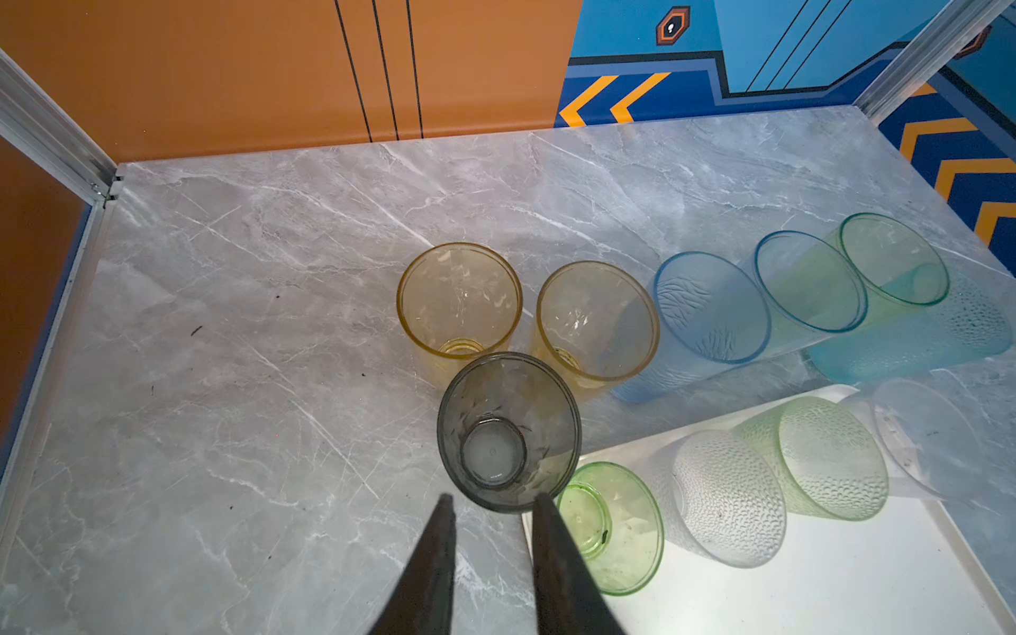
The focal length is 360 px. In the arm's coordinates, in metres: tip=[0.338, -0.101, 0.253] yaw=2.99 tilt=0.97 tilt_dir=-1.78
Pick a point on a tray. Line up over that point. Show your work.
Tray: at (887, 574)
Going straight down, the gripper lands at: (468, 520)
Offset right in the image ≈ 0.364 m
Offset up in the image ≈ -0.041 m
Image right, in the arm's axes = (cos(yaw), sin(yaw)) = (cos(2.99), sin(2.99)) = (-0.989, 0.151)
Image up, in the arm's axes = (-sin(yaw), cos(yaw)) = (-0.151, -0.989)
Move = offset right × image right + offset up × image up = 0.364 × (-0.989, 0.151) + (-0.041) × (-0.151, -0.989) = (-0.354, 0.096) m
Target = tip + move = (0.338, -0.101) + (-0.354, 0.096) = (-0.016, -0.005) m
Length of the move = √((-0.354)² + 0.096²) = 0.367 m
Already lined up (within 0.02 m)? 0.367 ≥ 0.02, so no
